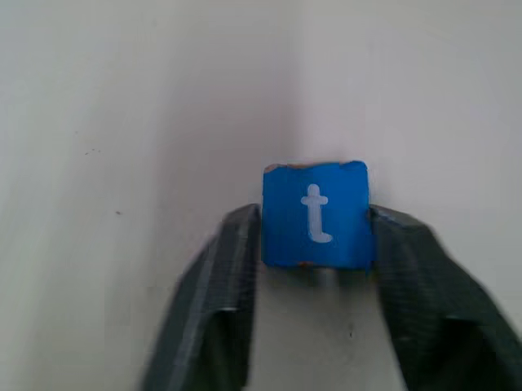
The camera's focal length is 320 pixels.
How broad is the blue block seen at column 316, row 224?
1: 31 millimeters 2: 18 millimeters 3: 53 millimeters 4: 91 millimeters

1

